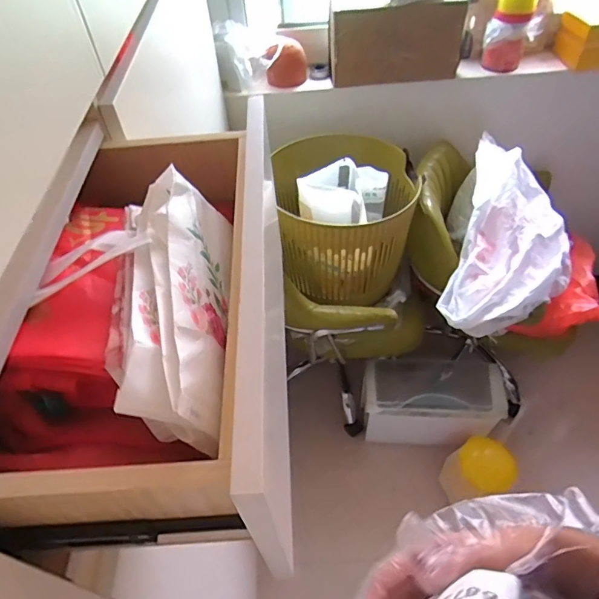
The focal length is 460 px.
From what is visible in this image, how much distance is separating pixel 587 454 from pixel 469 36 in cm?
131.3

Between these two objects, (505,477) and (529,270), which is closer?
(529,270)

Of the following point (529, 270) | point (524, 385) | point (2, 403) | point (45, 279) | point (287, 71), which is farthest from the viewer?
point (524, 385)

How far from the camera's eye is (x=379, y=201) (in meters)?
1.102

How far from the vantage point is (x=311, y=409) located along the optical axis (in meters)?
1.424

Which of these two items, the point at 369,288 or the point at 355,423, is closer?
the point at 369,288

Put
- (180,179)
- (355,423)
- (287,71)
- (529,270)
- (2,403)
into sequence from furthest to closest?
1. (355,423)
2. (287,71)
3. (529,270)
4. (180,179)
5. (2,403)

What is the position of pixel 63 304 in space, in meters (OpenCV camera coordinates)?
(-0.170, 0.004, 0.333)

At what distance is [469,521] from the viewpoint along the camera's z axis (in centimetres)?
33.9

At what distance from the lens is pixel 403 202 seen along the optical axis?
114.5cm

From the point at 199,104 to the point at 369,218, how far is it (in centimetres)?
50.5

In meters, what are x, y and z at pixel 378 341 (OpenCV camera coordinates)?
(0.204, 0.109, 1.192)

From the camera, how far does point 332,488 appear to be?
1.332m

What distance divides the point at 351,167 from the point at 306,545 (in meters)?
0.991

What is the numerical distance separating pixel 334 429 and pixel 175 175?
1.166 m

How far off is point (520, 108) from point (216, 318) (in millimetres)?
1326

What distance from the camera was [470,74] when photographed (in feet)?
3.846

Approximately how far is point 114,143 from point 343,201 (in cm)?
64.2

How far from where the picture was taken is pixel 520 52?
112.5 centimetres

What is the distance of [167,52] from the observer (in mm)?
1044

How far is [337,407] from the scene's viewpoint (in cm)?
143.9

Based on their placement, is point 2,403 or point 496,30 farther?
point 496,30

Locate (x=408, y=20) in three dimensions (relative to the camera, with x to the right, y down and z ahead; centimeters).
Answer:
(24.7, -63.5, 105.1)
